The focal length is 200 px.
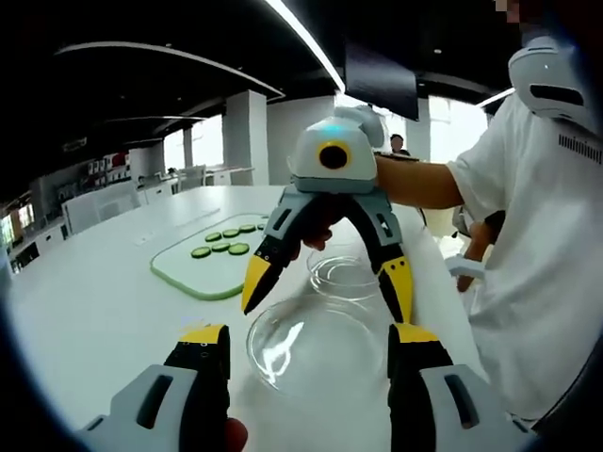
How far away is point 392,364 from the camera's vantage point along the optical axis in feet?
0.255

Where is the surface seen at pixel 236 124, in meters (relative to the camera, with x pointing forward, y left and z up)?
(3.903, 1.623, 2.405)

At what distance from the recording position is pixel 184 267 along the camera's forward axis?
0.240 m

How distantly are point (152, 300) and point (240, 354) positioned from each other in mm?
143

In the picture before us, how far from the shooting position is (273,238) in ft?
0.570

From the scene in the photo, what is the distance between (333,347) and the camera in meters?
0.141

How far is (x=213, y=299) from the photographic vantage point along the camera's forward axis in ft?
0.634

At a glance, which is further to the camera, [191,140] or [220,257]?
[191,140]

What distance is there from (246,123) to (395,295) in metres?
4.619

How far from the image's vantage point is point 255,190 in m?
0.852

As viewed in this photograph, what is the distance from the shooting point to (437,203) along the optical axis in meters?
0.277

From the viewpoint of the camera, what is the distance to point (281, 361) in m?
0.128

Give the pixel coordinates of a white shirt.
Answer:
(537,264)

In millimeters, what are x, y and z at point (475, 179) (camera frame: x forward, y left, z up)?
(230, -272, 82)

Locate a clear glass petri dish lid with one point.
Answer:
[316,344]

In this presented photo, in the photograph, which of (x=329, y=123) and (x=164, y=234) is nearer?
(x=329, y=123)

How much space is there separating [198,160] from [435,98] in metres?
6.925

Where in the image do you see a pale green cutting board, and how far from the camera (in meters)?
(203, 273), 0.231 meters

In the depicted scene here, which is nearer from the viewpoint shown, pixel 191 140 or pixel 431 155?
pixel 431 155

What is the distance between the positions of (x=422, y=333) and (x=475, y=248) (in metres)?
1.201
